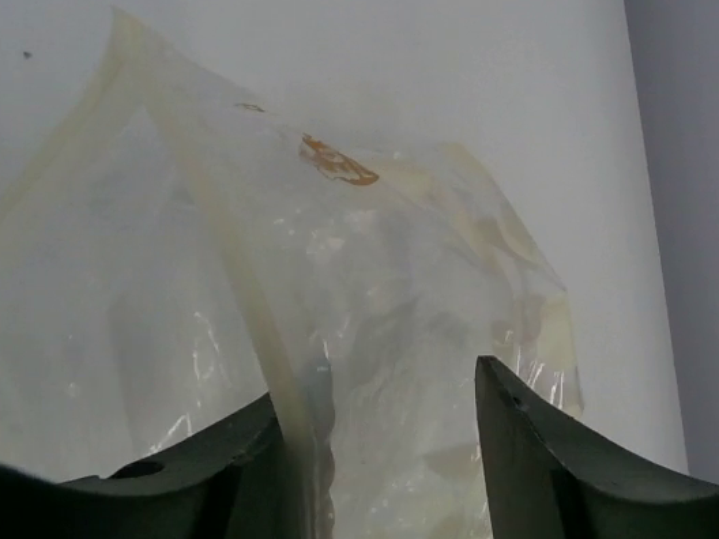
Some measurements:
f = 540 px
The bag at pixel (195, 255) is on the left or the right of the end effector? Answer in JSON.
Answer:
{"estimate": "left"}
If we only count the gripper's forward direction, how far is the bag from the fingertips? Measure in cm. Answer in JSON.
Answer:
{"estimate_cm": 10.1}
